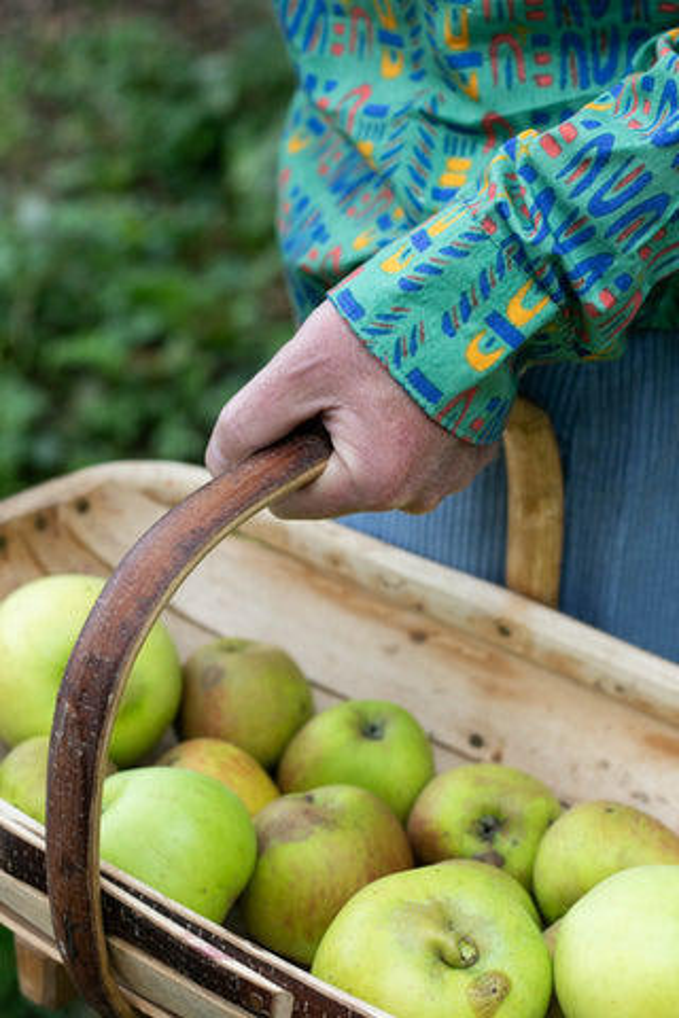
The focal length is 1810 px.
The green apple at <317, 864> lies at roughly 27 in from the camera.
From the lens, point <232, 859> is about 27 in away.
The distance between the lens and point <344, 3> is 30 in.
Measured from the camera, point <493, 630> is 32 in away.
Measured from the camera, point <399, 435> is 26 in away.
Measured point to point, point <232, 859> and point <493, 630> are 7 in apart.
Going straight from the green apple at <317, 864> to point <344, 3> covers 14 in.
